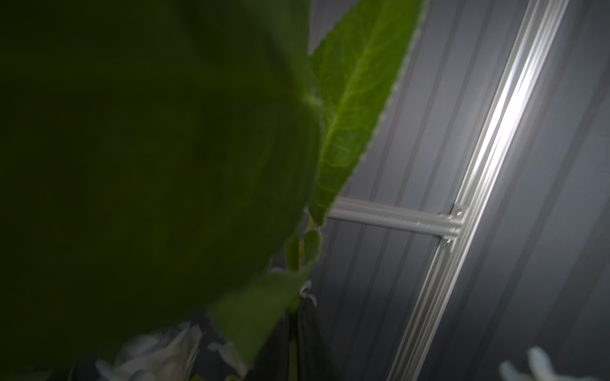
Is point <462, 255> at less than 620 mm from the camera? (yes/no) Yes
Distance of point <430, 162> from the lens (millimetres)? 384 mm
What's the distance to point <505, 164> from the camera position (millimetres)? 365 mm
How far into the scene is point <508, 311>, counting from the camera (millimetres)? 343 mm
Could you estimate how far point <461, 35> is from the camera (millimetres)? 327 mm
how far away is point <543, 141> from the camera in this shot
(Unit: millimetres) 330 mm
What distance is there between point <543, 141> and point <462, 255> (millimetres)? 218 mm
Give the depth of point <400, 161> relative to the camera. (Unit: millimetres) 380 mm
